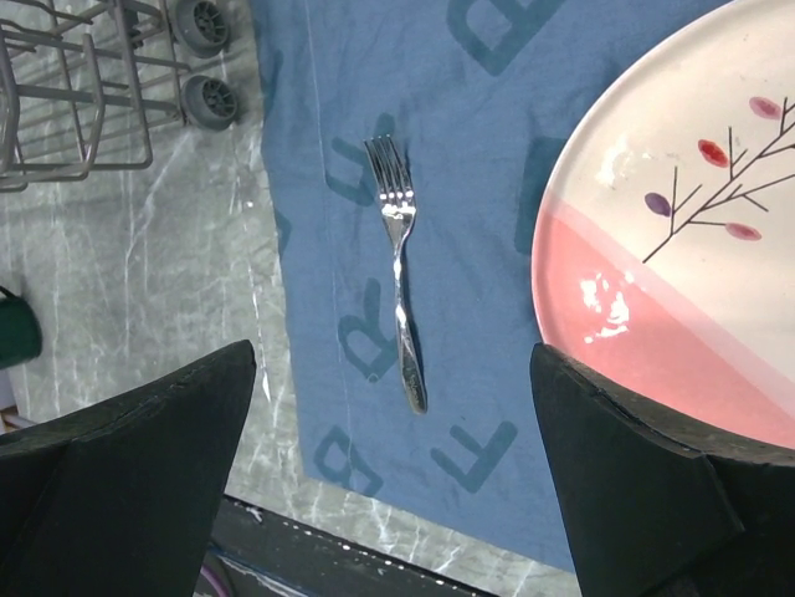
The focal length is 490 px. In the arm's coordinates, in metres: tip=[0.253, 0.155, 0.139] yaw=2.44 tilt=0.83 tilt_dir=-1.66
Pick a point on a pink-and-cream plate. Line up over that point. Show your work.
Pink-and-cream plate: at (663, 245)
Spot straight below the gripper: (525, 287)
Error right in the picture ≈ 0.061 m
Error up in the picture ≈ 0.025 m
Picture right, in the arm's axes = (cos(yaw), sin(yaw)) = (cos(2.44), sin(2.44)) = (-0.764, 0.645)
Picture up, in the arm's axes = (-sin(yaw), cos(yaw)) = (-0.645, -0.764)
Move = error right × picture right + error up × picture up = 0.061 × (-0.764, 0.645) + 0.025 × (-0.645, -0.764) = (-0.063, 0.020) m
Goal = tip + move = (0.253, 0.155) + (-0.063, 0.020) = (0.190, 0.175) m
Distance to move = √((-0.063)² + 0.020²) = 0.066 m
Already lined up (within 0.02 m)? 0.066 ≥ 0.02, so no
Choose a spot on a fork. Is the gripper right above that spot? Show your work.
Fork: at (395, 192)
Spot straight below the gripper: (525, 287)
Error right in the picture ≈ -0.078 m
Error up in the picture ≈ 0.047 m
Picture right, in the arm's axes = (cos(yaw), sin(yaw)) = (cos(2.44), sin(2.44)) = (-0.764, 0.645)
Picture up, in the arm's axes = (-sin(yaw), cos(yaw)) = (-0.645, -0.764)
Move = error right × picture right + error up × picture up = -0.078 × (-0.764, 0.645) + 0.047 × (-0.645, -0.764) = (0.029, -0.086) m
Goal = tip + move = (0.253, 0.155) + (0.029, -0.086) = (0.282, 0.069) m
Distance to move = √(0.029² + (-0.086)²) = 0.091 m
Lined up (within 0.02 m)? 0.091 ≥ 0.02, so no
